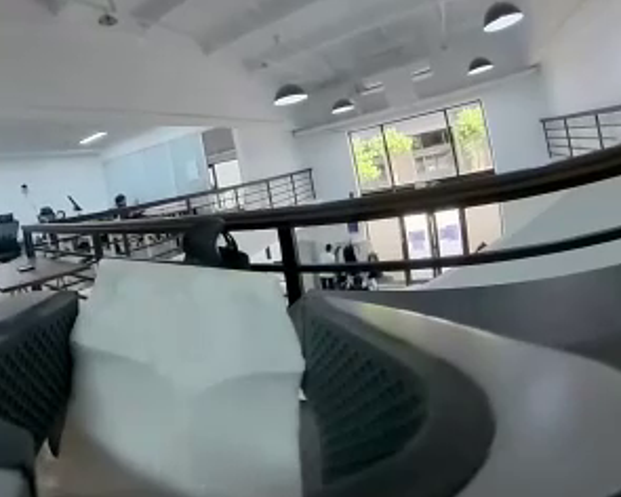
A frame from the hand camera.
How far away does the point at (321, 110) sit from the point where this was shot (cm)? 725 cm
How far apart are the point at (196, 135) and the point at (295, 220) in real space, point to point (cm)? 534 cm
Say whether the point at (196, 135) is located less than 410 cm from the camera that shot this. no
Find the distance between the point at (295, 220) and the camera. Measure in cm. 122 cm
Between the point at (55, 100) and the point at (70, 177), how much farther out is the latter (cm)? 285 cm
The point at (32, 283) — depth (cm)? 147 cm
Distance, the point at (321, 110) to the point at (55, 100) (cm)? 590 cm
